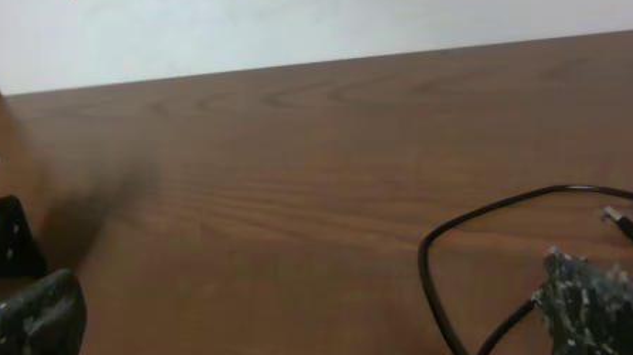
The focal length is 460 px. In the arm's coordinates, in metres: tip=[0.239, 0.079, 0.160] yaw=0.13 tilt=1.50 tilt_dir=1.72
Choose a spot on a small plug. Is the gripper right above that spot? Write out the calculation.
Small plug: at (618, 219)
Going straight down, the gripper lands: below the picture
Error right in the picture ≈ 0.170 m
Error up in the picture ≈ 0.170 m
Picture right, in the arm's axes = (cos(yaw), sin(yaw)) = (cos(0.13), sin(0.13)) = (0.992, 0.130)
Picture up, in the arm's axes = (-sin(yaw), cos(yaw)) = (-0.130, 0.992)
Move = error right · picture right + error up · picture up = 0.170 · (0.992, 0.130) + 0.170 · (-0.130, 0.992) = (0.147, 0.191) m
Goal = tip + move = (0.239, 0.079) + (0.147, 0.191) = (0.386, 0.270) m
Distance to move = √(0.147² + 0.191²) = 0.241 m
Lined up (within 0.02 m)? 0.241 ≥ 0.02, so no
